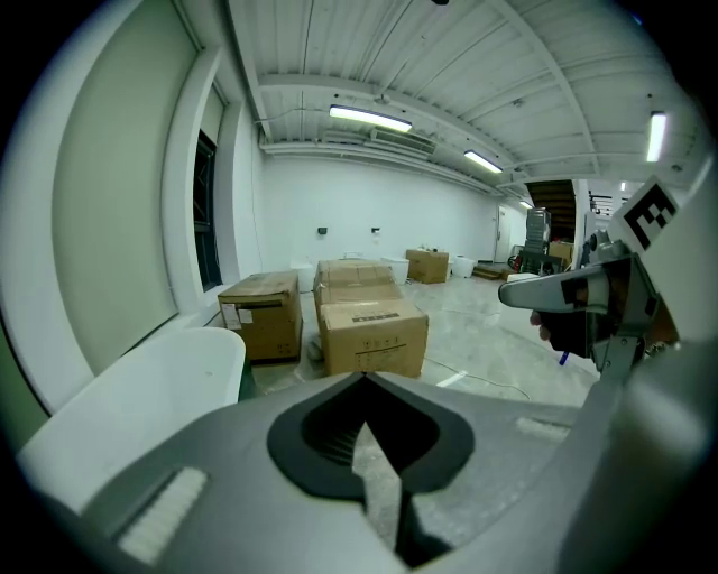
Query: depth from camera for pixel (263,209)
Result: 2528 mm
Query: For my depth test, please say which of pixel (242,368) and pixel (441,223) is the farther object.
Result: pixel (441,223)
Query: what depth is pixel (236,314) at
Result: 906 mm
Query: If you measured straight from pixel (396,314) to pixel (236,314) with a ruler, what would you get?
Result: 949 mm
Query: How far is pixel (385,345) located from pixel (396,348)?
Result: 71 mm
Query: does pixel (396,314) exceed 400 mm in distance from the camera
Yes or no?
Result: yes
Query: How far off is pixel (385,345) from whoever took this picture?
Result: 821 mm
